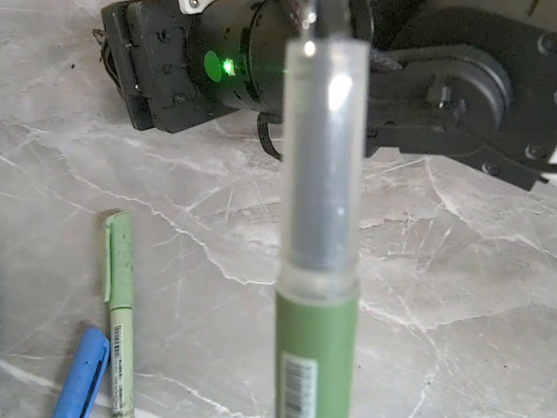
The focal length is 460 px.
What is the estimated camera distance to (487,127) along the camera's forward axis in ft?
0.482

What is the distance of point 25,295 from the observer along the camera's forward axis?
0.271 m

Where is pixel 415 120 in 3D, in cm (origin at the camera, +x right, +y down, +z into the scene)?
(4.7, -2.8, 15.6)

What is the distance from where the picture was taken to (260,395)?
0.913 feet

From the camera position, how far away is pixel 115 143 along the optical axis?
0.326m

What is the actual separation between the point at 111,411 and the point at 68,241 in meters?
0.098

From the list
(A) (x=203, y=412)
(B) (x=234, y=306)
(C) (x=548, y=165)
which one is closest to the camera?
(C) (x=548, y=165)

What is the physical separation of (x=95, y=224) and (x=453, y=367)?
0.255m

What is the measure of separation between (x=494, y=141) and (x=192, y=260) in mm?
203

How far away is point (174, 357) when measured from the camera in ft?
0.905

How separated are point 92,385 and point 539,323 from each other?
1.046ft

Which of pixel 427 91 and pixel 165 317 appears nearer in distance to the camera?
pixel 427 91

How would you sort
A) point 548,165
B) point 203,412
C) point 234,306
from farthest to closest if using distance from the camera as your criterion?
point 234,306 → point 203,412 → point 548,165

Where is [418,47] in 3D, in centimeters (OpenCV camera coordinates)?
(5.0, -5.3, 16.4)

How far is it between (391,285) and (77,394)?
0.684 ft

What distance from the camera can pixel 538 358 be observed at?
33.8cm

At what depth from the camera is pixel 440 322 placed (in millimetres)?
330

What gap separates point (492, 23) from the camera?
0.143 m

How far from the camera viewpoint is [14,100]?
1.050ft

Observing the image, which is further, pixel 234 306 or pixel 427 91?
pixel 234 306

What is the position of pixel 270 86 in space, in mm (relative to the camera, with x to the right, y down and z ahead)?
(-3, -53, 221)

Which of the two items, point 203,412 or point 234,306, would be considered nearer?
point 203,412

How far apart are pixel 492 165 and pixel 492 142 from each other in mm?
17
